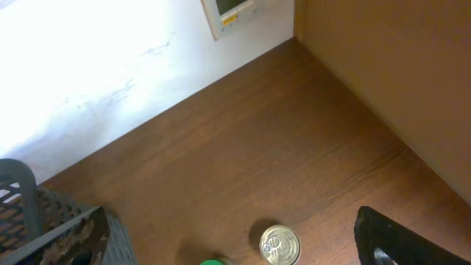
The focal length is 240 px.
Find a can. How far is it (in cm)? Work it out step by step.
Position in the image: (280, 244)
Opposite edges: (260, 245), (299, 245)
Apparent size = 299 - 260 = 39 px
Real size ≈ 7.3 cm
Depth = focal length × real size / apparent size = 240 × 7.3 / 39 = 44.9 cm
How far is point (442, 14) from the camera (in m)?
0.328
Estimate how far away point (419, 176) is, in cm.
47.8
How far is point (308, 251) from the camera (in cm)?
45.8
